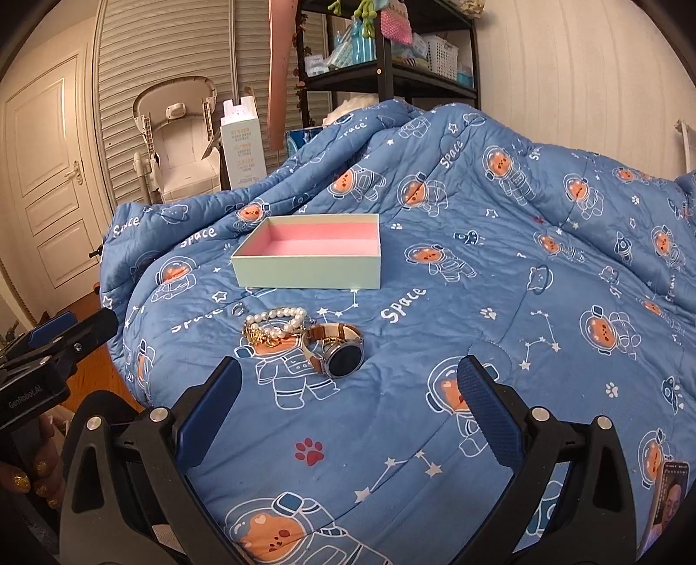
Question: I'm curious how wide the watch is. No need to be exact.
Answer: 0.05 m

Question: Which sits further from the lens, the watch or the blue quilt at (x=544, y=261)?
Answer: the blue quilt

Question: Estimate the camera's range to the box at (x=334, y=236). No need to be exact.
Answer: 0.46 m

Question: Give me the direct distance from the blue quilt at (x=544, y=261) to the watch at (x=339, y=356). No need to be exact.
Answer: 0.35 m

